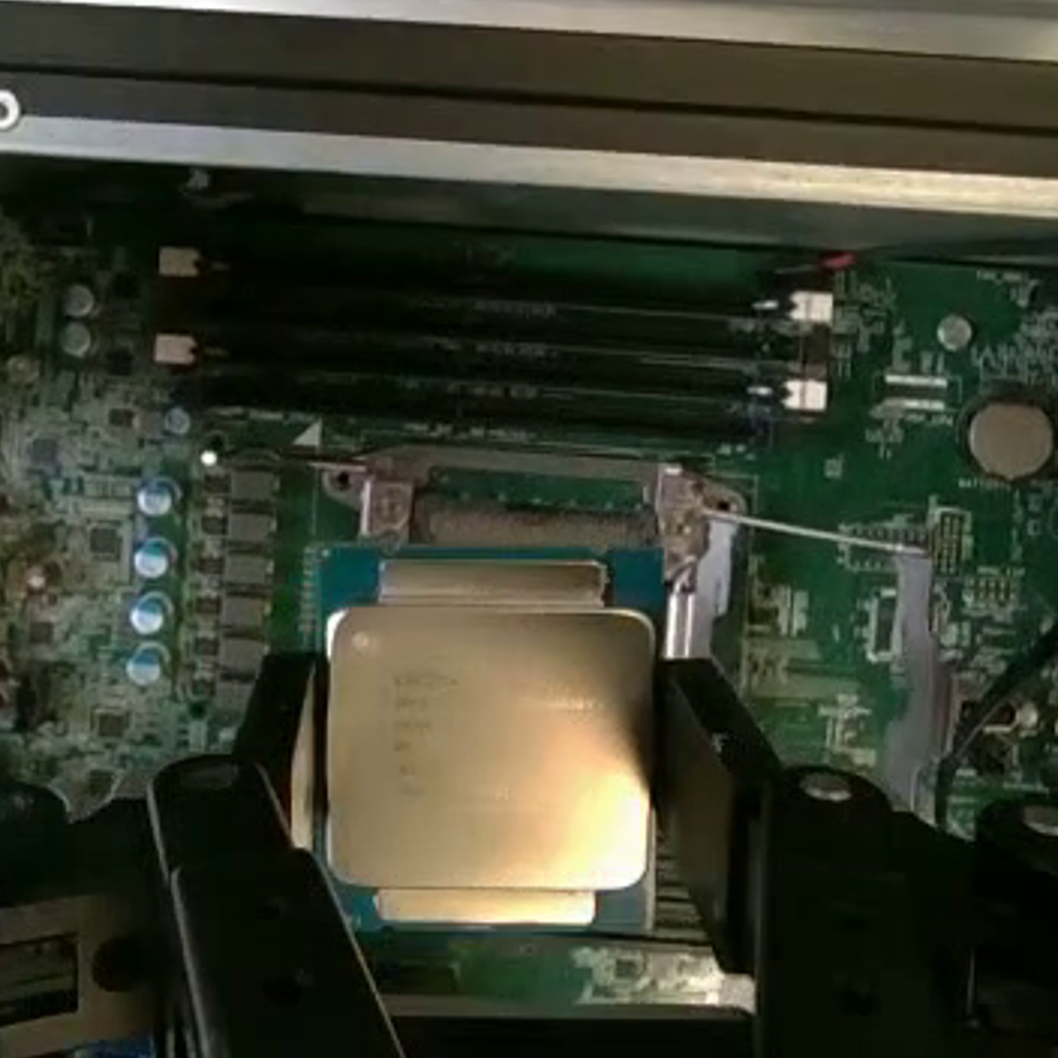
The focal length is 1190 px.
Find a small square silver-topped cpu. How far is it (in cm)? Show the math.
Position in the image: (491, 734)
Endpoints: (486, 887), (491, 610)
Size in the image = √((491 − 486)² + (887 − 610)²) = 277 px
Real size ≈ 3.2 cm
Depth = focal length × real size ÷ size in the image = 1190 × 3.2 ÷ 277 = 13.7 cm
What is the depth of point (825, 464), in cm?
29.1
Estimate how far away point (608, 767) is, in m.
0.138
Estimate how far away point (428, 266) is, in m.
0.294
